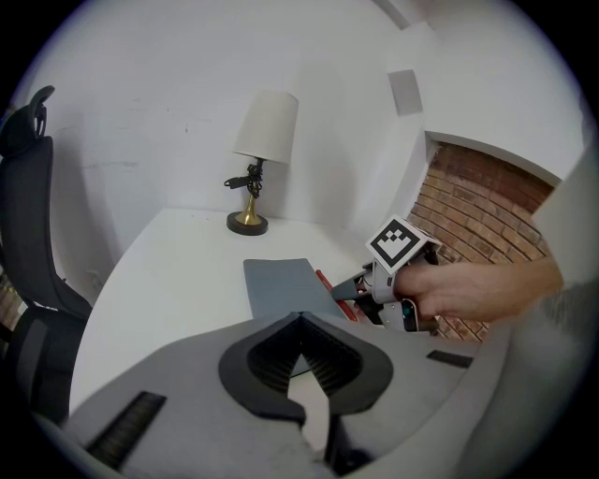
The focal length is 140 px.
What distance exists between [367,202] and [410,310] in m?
0.715

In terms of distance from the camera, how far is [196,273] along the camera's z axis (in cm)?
22.0

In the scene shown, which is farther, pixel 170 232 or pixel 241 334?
pixel 170 232

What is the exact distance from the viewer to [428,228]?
0.621 m

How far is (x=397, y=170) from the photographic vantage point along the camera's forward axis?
60.0 centimetres

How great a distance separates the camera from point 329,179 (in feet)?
1.978

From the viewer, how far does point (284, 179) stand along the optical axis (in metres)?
0.523

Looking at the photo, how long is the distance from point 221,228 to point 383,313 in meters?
0.427

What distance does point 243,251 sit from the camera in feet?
1.075

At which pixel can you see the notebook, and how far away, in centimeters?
(280,286), 25.3 centimeters

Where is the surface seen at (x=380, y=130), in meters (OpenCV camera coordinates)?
(0.413, -0.557, 0.569)

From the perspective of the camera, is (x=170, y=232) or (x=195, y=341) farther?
(x=170, y=232)

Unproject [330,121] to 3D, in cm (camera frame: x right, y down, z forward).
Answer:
(12.1, -47.0, 46.7)

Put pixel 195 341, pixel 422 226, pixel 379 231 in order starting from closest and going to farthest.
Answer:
pixel 195 341
pixel 379 231
pixel 422 226

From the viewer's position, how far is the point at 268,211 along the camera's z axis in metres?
0.562

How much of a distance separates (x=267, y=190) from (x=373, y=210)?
22.34 inches

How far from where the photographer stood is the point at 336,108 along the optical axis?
445 mm

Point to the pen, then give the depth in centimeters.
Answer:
(328,288), 28.6 centimeters

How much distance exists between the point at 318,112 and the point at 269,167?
0.294 m
